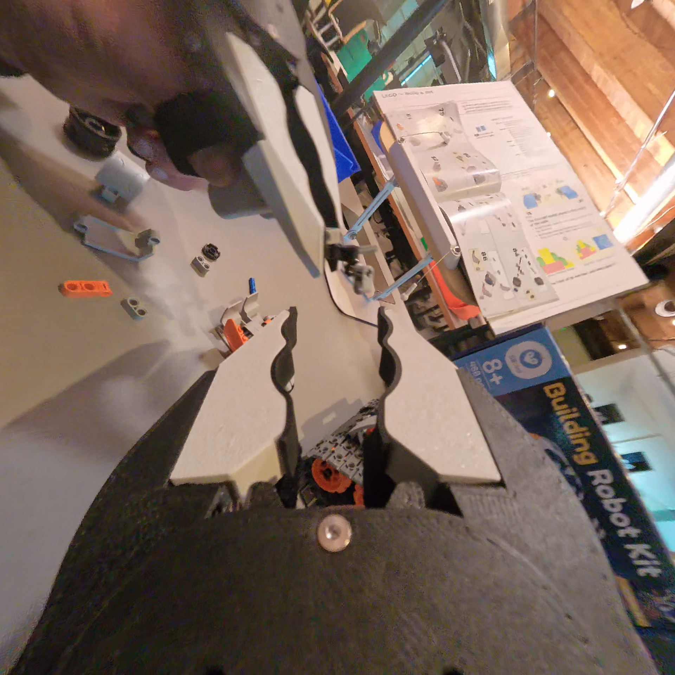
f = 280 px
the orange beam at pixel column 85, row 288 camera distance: 17.3 cm
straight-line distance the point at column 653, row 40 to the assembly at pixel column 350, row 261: 564.3 cm
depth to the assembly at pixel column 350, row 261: 15.3 cm
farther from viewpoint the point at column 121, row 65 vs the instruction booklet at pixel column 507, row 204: the instruction booklet at pixel column 507, row 204
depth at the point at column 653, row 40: 314.9 cm
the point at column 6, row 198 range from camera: 16.6 cm
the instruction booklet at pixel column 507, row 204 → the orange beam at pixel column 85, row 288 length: 50.2 cm
